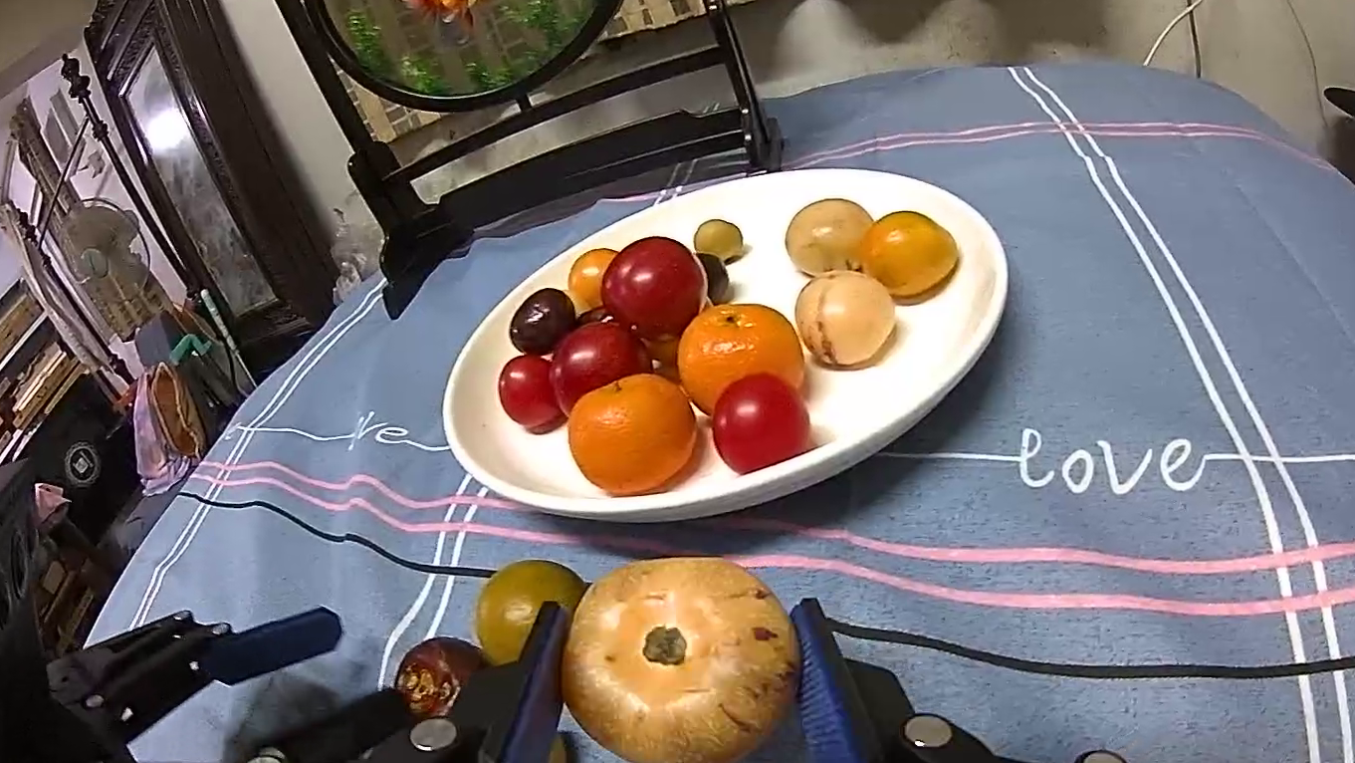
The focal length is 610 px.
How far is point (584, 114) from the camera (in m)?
1.05
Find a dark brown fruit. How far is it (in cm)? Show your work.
Pixel: (545, 316)
Opposite edges: (515, 347), (568, 295)
Span in the image = sqrt((568 - 515)^2 + (347 - 295)^2) = 74 px
Physical span: about 3.3 cm
Depth = focal length * physical span / span in the image = 610 * 3.3 / 74 = 27.2 cm
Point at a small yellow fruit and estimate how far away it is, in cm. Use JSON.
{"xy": [910, 253], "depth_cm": 23.0}
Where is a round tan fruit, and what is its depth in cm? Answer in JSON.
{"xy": [683, 648], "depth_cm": 10.1}
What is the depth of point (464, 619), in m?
0.21
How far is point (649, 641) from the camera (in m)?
0.10
